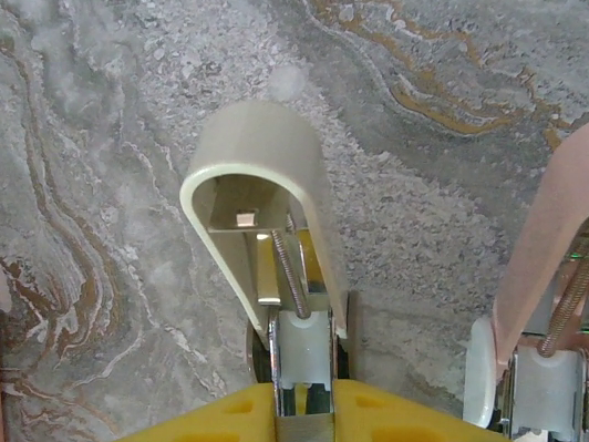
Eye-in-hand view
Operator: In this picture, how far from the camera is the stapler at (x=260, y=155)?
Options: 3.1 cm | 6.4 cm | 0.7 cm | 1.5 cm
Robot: 6.4 cm
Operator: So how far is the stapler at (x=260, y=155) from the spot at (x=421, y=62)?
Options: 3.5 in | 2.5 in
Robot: 3.5 in
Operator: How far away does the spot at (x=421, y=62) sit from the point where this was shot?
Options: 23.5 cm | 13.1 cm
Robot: 13.1 cm
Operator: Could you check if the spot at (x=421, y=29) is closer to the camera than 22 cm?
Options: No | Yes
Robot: Yes
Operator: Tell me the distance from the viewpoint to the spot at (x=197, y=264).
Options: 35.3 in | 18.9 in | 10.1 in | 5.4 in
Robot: 5.4 in
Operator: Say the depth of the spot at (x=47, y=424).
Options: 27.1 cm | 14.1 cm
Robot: 14.1 cm
